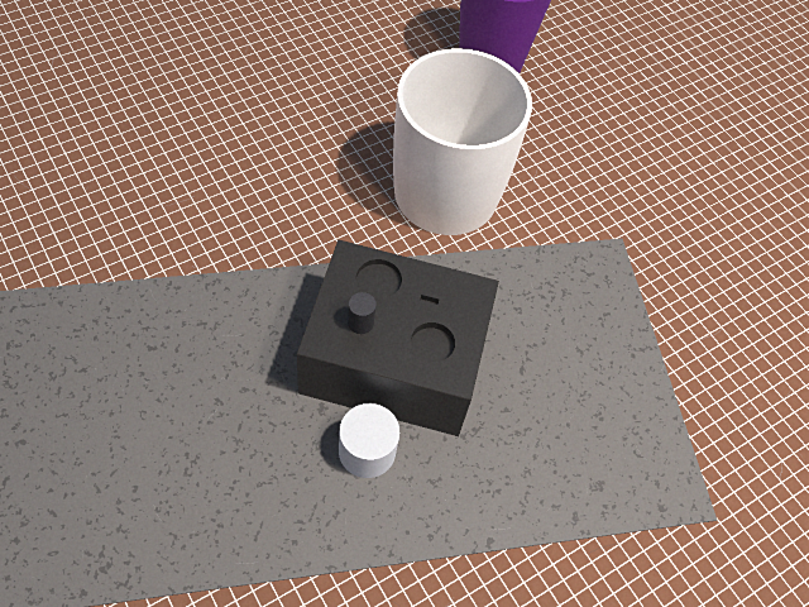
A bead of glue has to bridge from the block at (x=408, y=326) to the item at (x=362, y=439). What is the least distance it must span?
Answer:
0.8 cm
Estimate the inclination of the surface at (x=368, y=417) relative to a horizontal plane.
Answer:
0 degrees
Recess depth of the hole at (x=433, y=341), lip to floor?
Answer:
0.8 cm
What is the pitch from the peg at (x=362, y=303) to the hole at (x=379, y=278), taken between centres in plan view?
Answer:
3.6 cm
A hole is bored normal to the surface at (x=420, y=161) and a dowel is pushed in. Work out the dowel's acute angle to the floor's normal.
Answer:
89 degrees
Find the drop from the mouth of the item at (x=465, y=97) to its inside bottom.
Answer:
10.0 cm
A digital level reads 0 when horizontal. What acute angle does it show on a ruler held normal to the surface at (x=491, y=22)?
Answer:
7 degrees
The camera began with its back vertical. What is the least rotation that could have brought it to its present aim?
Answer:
59 degrees
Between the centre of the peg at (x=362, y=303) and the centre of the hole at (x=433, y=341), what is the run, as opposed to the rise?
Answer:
4.8 cm
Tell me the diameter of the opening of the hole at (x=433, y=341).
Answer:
2.9 cm
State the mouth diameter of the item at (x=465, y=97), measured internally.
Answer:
8.8 cm
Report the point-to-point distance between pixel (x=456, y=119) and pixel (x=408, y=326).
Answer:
20.7 cm
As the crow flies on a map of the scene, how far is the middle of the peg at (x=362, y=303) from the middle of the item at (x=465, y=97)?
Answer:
17.2 cm
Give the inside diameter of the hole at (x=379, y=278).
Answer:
3.1 cm
